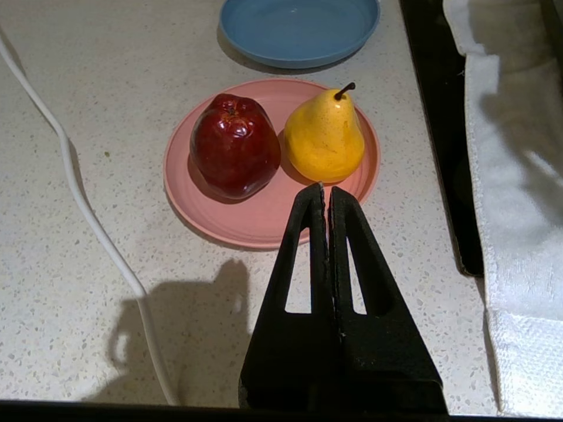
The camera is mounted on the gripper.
* **the spot at 422,272 depth:** 30.3 cm.
* **distance from the dark red apple at pixel 233,146 to the white cloth at pixel 542,234:** 25.5 cm.
* **estimated depth of the pink plate at pixel 259,217:** 32.7 cm.
* **the pink plate at pixel 259,217–the yellow pear at pixel 324,141 distance:** 8.5 cm.
